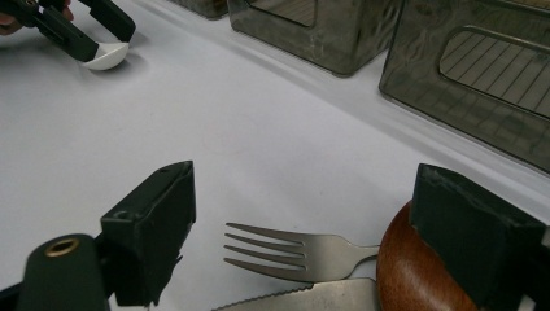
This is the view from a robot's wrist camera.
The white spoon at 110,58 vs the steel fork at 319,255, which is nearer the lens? steel fork
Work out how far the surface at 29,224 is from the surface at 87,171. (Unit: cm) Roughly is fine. 4
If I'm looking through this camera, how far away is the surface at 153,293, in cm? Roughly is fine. 6
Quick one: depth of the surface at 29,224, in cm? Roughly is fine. 16
